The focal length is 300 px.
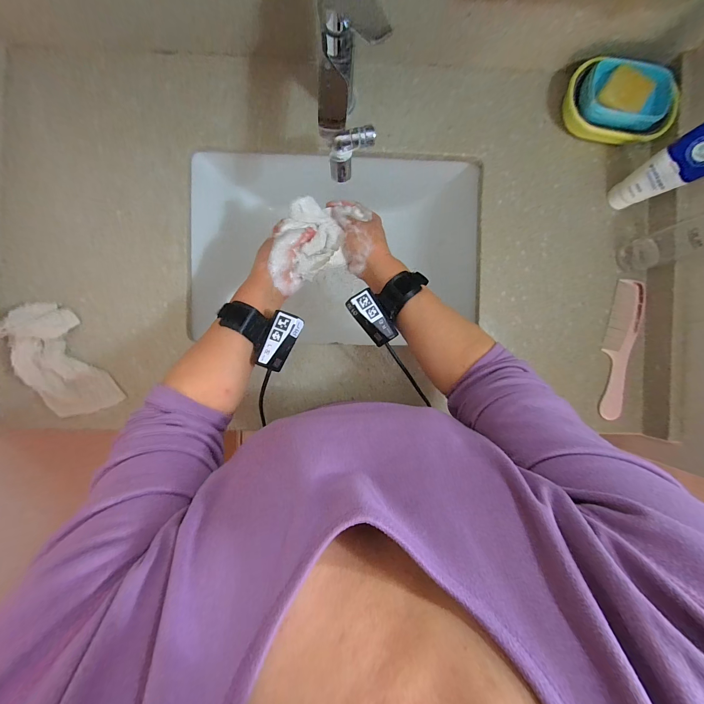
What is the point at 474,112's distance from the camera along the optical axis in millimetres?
469

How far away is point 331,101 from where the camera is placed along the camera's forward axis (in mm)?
339

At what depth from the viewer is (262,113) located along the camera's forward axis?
46.0cm

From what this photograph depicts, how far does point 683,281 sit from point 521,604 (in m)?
0.537

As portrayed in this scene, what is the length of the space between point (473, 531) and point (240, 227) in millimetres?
549

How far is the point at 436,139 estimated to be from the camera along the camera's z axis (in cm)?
46.6

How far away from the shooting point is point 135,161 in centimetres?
45.3

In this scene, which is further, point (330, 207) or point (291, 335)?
point (330, 207)

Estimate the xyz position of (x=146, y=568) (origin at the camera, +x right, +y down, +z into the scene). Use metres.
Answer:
(-0.100, 0.105, 0.148)

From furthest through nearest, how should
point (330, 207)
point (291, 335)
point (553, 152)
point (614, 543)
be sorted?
point (553, 152) → point (330, 207) → point (291, 335) → point (614, 543)

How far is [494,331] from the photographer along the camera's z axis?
18.76 inches

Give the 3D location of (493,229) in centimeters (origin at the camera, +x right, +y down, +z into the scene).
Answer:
(21.9, -19.0, 47.0)

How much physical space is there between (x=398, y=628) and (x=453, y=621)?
0.080ft

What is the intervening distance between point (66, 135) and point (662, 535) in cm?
77.4

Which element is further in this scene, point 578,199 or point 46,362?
point 578,199

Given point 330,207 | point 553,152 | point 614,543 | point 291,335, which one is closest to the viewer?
point 614,543

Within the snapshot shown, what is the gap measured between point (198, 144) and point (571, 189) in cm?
58.0

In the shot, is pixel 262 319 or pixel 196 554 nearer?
pixel 196 554

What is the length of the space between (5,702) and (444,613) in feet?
0.544

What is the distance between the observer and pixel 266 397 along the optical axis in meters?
0.453

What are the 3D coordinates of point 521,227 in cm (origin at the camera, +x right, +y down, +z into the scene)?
(26.3, -19.4, 47.2)

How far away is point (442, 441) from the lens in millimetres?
240

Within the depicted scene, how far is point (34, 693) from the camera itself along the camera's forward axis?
4.26 inches
